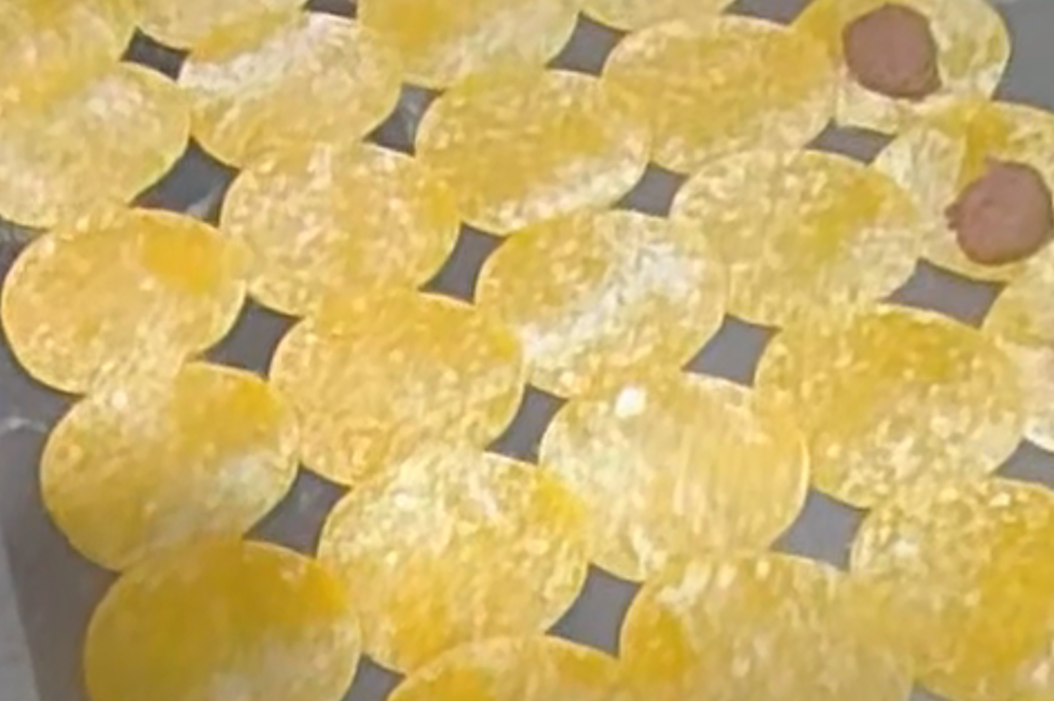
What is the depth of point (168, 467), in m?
0.586
